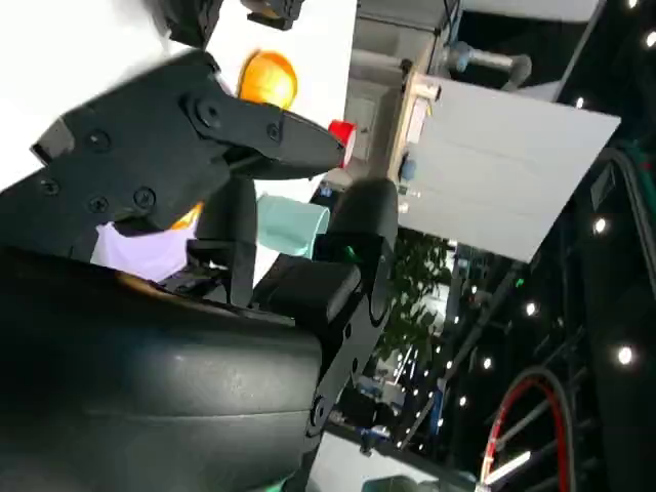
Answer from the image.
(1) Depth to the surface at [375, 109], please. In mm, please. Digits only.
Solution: 2198
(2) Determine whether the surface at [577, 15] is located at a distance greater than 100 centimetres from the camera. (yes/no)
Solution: yes
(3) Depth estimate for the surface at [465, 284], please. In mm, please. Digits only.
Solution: 5026
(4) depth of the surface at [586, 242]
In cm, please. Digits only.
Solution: 370.1
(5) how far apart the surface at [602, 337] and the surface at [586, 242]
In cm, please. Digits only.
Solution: 88.2
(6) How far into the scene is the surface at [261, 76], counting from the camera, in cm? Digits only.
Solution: 41.8
